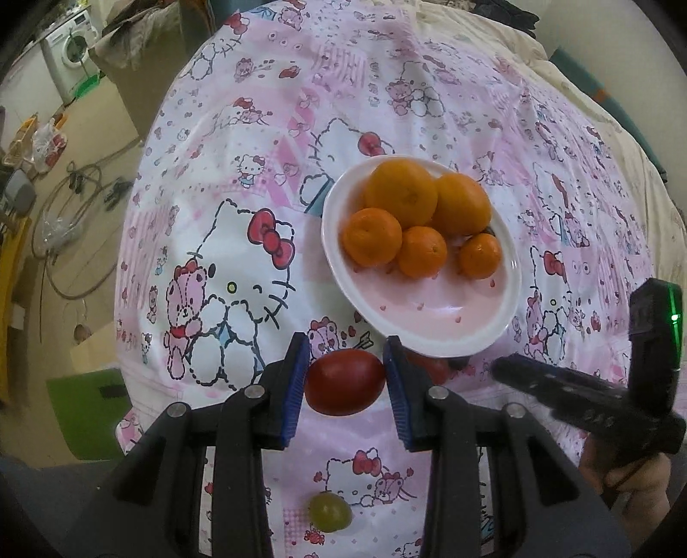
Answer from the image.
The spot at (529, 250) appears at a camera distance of 25.1 cm.
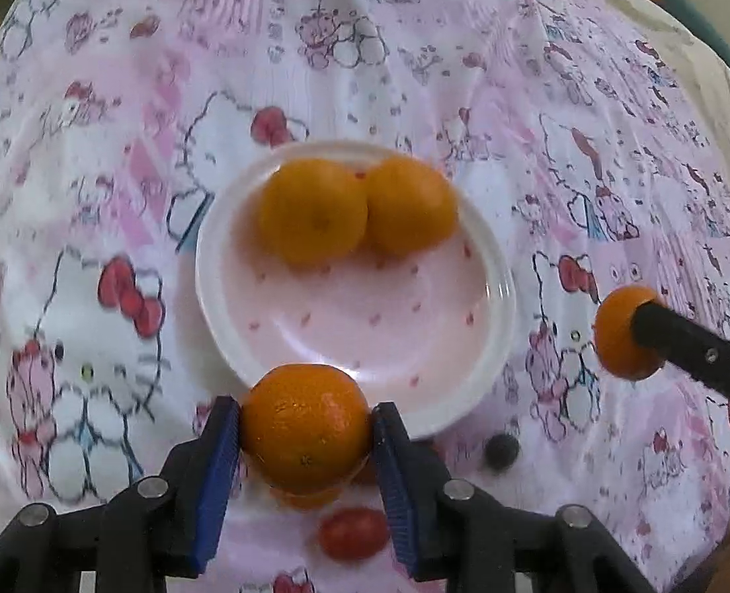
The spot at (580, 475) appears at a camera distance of 24.5 cm.
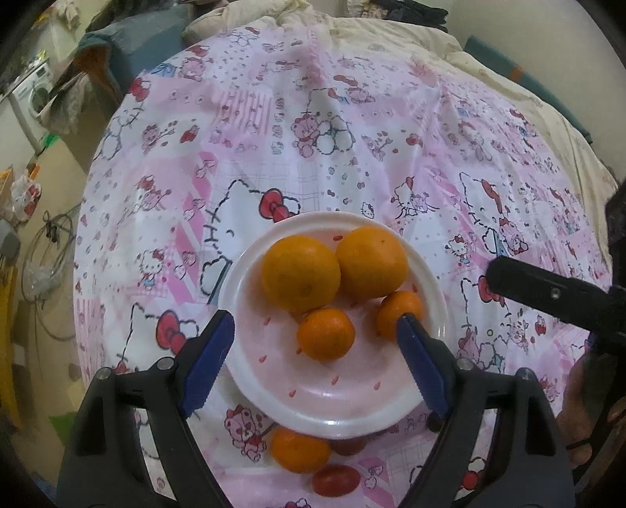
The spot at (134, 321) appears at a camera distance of 15.4 cm.
